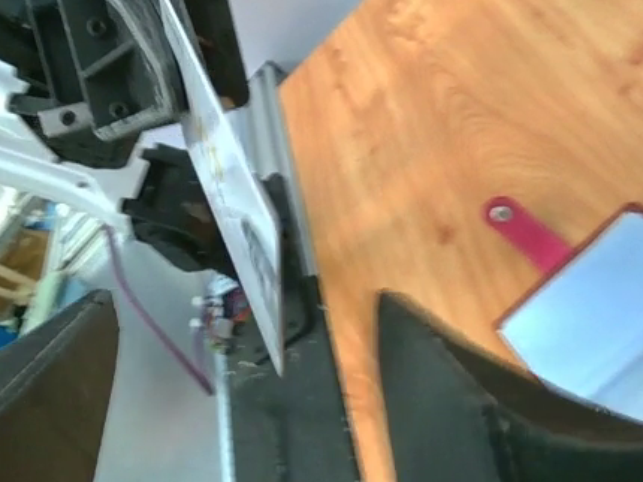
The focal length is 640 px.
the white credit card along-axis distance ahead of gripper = 41 millimeters
